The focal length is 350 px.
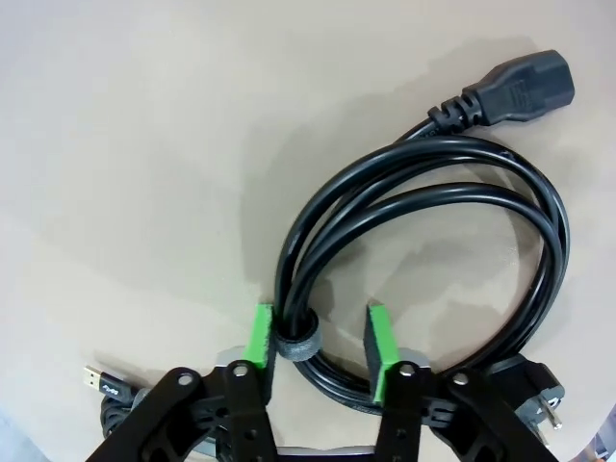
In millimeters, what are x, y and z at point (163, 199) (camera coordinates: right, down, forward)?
(-60, -16, 133)

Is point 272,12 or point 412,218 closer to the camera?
point 272,12

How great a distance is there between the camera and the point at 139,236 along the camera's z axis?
0.461 ft

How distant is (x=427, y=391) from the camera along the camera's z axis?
0.094m

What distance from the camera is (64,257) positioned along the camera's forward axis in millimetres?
148

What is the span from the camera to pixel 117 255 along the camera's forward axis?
0.477ft

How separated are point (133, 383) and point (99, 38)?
18.7 centimetres

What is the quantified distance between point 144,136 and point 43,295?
123 mm

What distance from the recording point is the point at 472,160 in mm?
109

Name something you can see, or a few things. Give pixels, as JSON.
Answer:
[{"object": "grey tie", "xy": [294, 344]}, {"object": "coiled black power cable", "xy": [423, 192]}]

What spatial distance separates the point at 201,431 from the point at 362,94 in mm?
124

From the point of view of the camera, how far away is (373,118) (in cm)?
11.7

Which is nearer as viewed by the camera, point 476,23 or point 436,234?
point 476,23

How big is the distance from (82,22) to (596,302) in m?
0.286

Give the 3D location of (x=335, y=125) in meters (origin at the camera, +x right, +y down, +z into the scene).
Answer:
(0.009, -0.040, 0.119)

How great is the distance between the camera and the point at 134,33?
106 mm

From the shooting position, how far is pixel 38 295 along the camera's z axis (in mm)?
161
